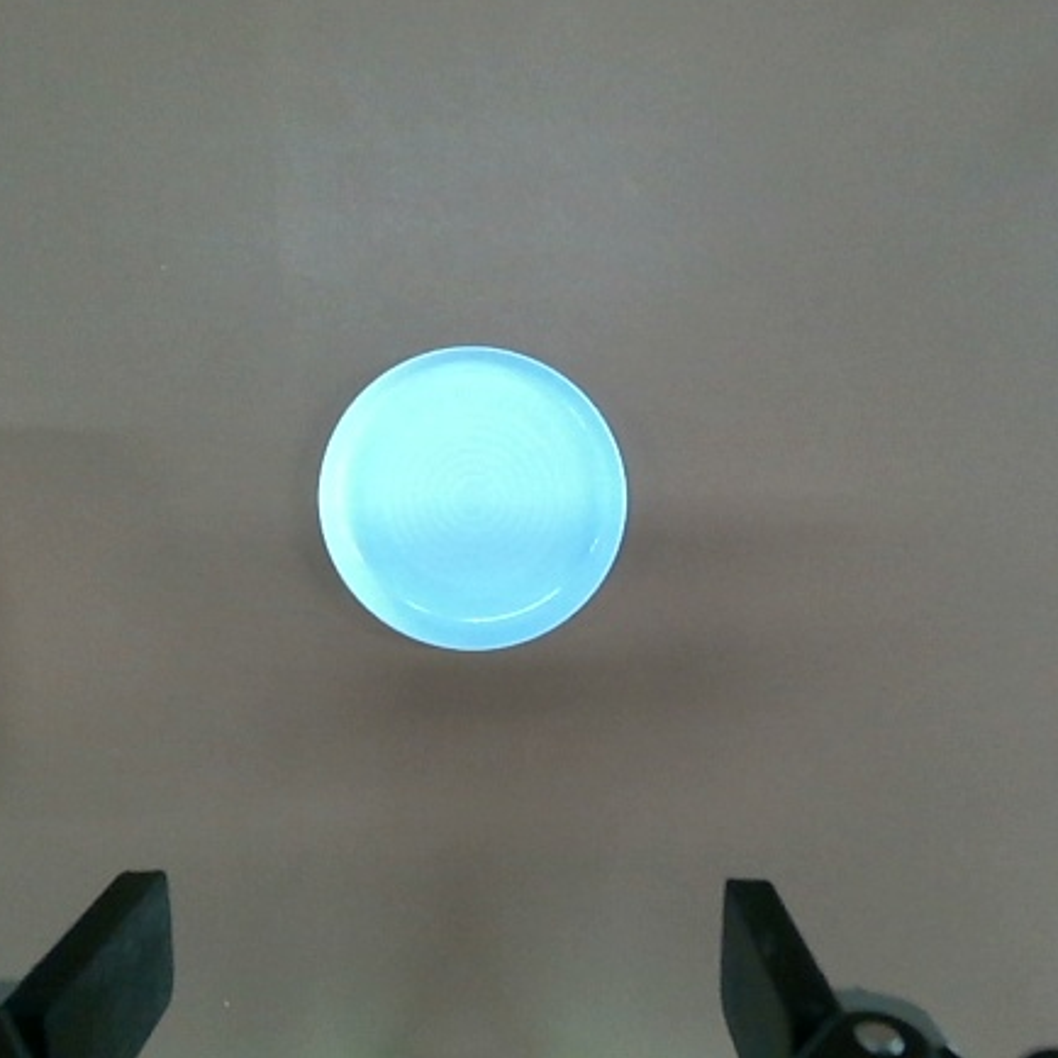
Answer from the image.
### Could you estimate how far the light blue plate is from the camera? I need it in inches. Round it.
23

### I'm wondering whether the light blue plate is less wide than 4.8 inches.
No.

